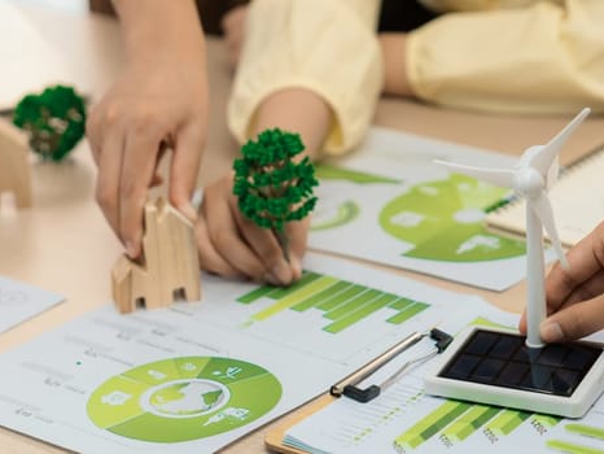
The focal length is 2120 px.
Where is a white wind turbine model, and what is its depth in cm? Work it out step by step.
Position in the image: (539, 212)
Opposite edges: (532, 147), (537, 346)
Span in pixels = √((537 - 532)² + (346 - 147)²) = 199 px
Real span ≈ 11.7 cm
Depth = focal length × real span / span in pixels = 2120 × 11.7 / 199 = 124.6 cm
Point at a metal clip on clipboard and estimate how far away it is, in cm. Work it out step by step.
Position in the image: (383, 361)
Opposite edges: (336, 396), (447, 334)
Span in pixels = √((447 - 336)² + (396 - 334)²) = 127 px
Real span ≈ 7.7 cm
Depth = focal length × real span / span in pixels = 2120 × 7.7 / 127 = 128.5 cm
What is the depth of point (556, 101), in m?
1.758
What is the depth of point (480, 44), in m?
1.790
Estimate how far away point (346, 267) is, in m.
1.475
